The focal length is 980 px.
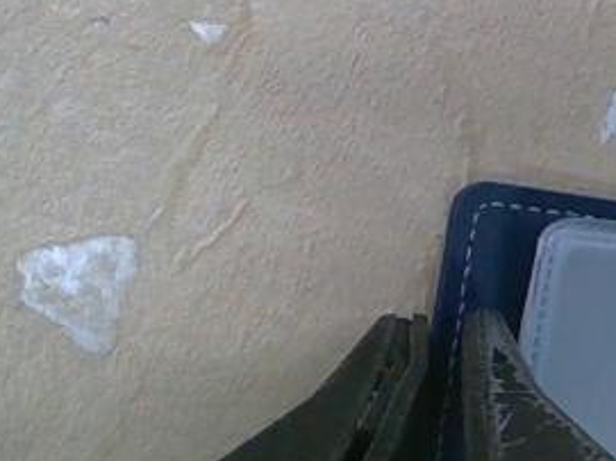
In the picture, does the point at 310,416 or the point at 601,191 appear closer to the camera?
the point at 310,416

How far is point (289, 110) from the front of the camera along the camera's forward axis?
148mm

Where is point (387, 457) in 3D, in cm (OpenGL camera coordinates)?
(0.8, -2.1, -9.3)

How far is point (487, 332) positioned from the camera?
129mm

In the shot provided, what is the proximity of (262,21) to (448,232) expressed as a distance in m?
0.042

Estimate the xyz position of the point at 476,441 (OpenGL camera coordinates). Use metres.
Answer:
(0.016, -0.020, -0.093)

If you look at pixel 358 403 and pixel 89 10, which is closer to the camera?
pixel 358 403

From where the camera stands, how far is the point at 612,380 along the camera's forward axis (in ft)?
0.498

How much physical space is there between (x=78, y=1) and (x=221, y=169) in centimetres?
3.1

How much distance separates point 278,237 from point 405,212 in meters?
0.020

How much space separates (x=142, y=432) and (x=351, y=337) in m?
0.034

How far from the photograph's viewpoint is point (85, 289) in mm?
152

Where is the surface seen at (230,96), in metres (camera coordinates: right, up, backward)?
(-0.011, 0.020, -0.147)

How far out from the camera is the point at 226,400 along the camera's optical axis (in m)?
0.155

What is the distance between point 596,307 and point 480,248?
21 mm

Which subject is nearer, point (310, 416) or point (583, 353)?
point (310, 416)

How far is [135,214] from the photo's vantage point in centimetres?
15.0

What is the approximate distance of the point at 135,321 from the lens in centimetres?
15.2

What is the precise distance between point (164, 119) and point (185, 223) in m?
0.016

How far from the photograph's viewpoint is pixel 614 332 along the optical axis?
151mm

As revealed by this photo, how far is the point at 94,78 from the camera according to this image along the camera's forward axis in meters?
0.147
